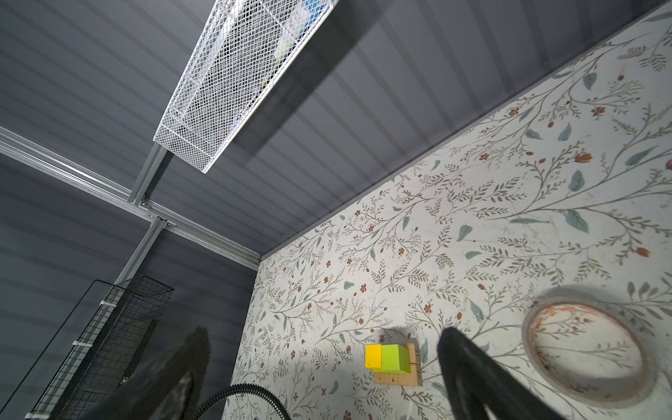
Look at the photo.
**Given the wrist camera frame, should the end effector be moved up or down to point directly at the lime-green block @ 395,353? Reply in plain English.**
Looks like down.

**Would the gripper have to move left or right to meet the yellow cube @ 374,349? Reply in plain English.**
Confirmed: right.

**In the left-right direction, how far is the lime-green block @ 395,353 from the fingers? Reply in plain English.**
Probably 10.5 cm to the right.

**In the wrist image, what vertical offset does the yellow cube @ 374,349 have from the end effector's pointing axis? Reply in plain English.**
26.4 cm down in the tool frame.

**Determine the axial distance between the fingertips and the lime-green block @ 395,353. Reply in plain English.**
14.9 cm more.

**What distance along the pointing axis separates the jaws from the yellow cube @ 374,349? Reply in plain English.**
16.9 cm more.

